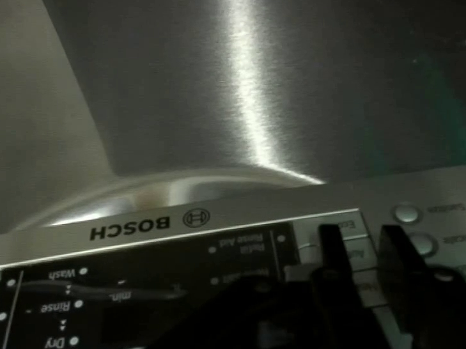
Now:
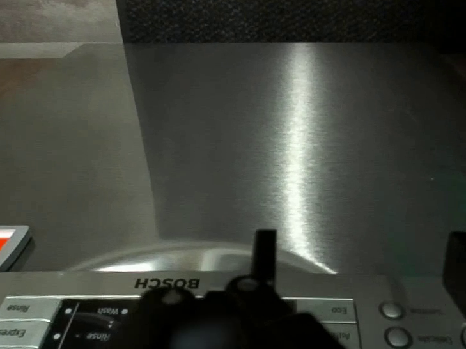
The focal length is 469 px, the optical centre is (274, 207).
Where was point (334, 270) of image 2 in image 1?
[322, 180]
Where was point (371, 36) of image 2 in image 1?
out of view
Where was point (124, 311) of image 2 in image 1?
[83, 271]
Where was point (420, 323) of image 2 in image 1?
[441, 223]
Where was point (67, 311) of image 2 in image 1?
[10, 283]
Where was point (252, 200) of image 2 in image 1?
[214, 116]
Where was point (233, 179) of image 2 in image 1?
[187, 96]
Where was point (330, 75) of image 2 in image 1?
out of view
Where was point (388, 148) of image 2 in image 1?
[357, 35]
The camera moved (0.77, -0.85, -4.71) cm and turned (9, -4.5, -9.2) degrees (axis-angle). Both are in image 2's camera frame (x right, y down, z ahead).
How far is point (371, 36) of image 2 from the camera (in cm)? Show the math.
Same point in image 1: out of view, so can't triangulate
Depth ≈ 94.0 cm
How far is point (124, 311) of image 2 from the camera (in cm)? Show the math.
Same point in image 1: (83, 271)
Lens distortion: small
Corrected for the turn = (83, 271) rotated by (-9, 4.5, 9.2) degrees = (106, 316)
Parallax in x = 106 − 124 = -18 px
Pixels from centre = 106 − 274 = -168 px
Depth = (focal length × move right − pixels from centre × move ahead) ÷ parallax = (469 × 0.77 − (-168) × (-4.71)) ÷ (-18) = (361.13 − 791.28) ÷ (-18) = -430.15 ÷ (-18) = 23.9 cm
